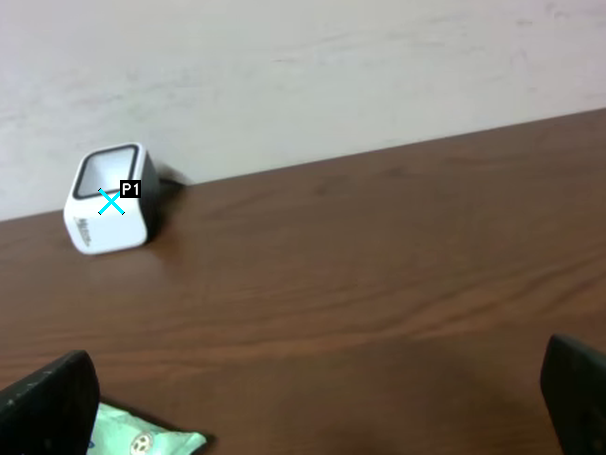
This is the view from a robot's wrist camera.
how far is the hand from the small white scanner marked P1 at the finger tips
442 mm.
